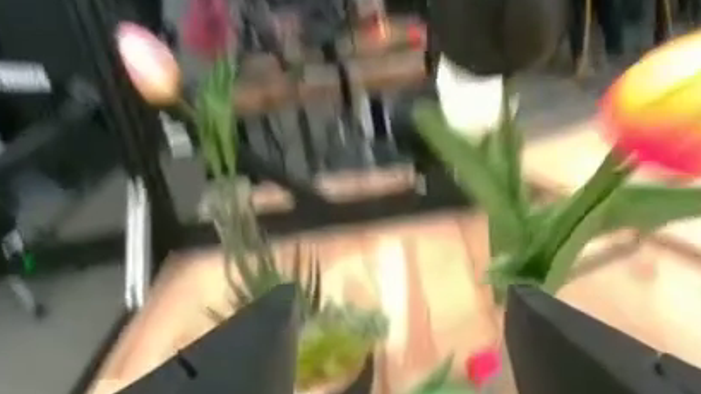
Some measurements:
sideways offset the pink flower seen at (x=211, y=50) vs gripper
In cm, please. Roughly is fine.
left: 12 centimeters
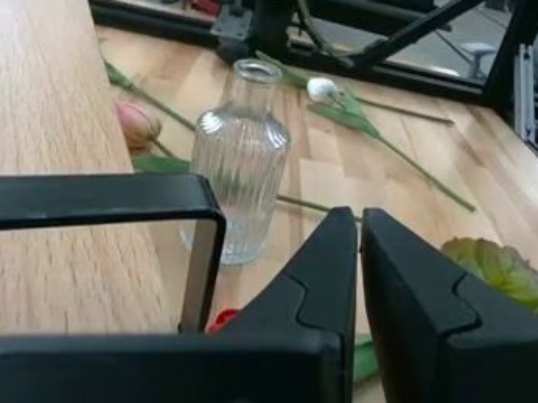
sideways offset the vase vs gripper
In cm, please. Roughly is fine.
left: 6 centimeters
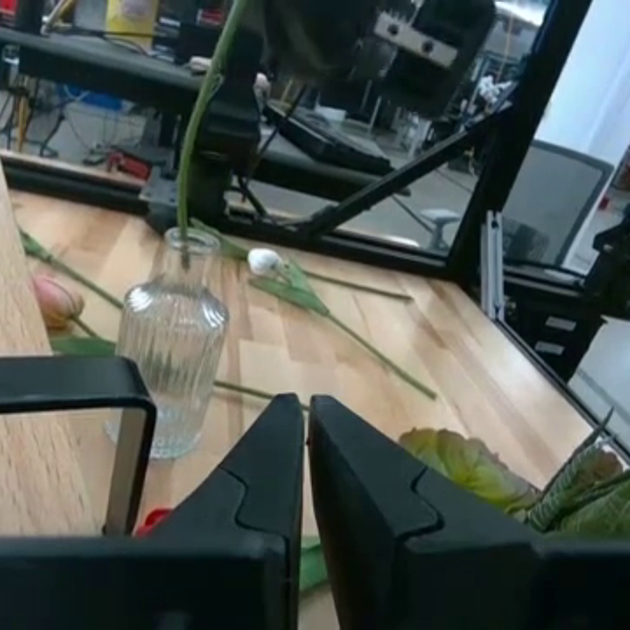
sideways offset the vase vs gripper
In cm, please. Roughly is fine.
left: 6 centimeters
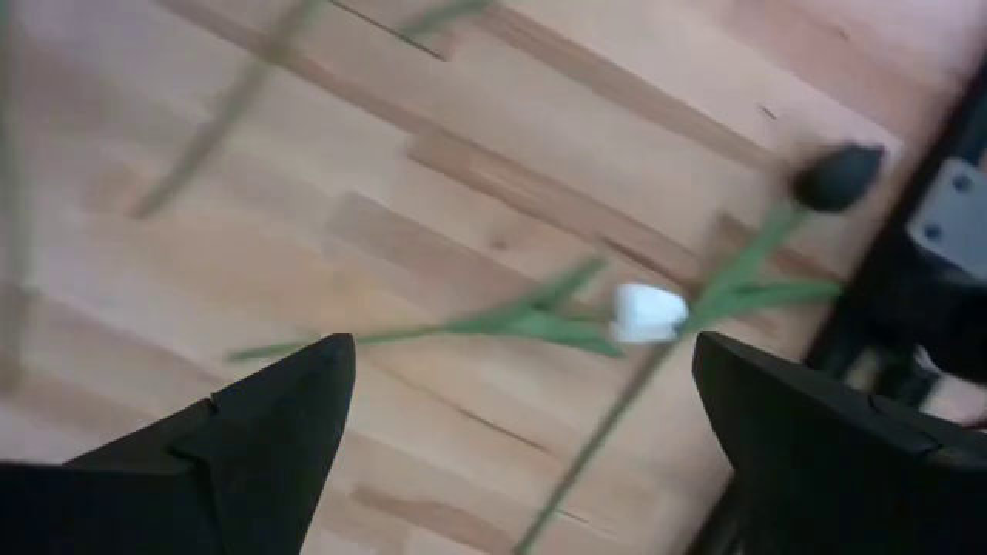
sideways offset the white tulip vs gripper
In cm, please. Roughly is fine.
right: 9 centimeters
